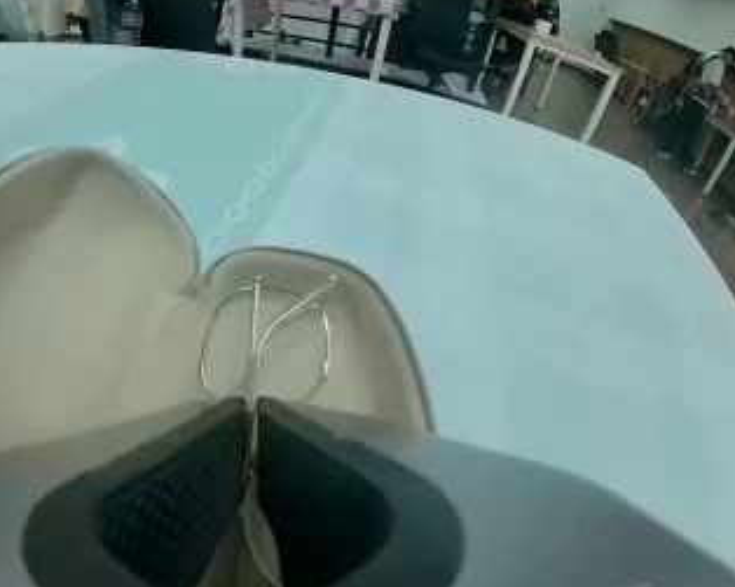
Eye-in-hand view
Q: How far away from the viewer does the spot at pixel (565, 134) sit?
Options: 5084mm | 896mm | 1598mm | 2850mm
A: 2850mm
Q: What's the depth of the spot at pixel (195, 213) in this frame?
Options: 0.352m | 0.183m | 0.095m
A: 0.183m
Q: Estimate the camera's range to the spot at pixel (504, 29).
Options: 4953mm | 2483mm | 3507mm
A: 2483mm
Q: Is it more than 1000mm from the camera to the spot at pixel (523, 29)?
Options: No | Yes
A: Yes
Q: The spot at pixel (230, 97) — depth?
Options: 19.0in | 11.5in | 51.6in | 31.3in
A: 11.5in
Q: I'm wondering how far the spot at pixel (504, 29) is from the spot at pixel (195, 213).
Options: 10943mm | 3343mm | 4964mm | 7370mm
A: 3343mm
